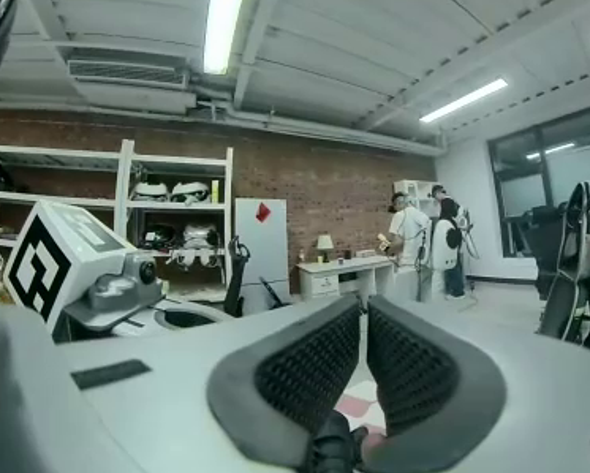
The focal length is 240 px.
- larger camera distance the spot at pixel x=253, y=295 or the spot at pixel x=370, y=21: the spot at pixel x=253, y=295
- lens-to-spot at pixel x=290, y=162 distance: 3.44m
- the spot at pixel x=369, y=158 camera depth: 3.82m
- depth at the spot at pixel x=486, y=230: 3.46m
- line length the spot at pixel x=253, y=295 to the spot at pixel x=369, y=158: 2.82m
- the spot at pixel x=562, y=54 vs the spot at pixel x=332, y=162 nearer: the spot at pixel x=562, y=54
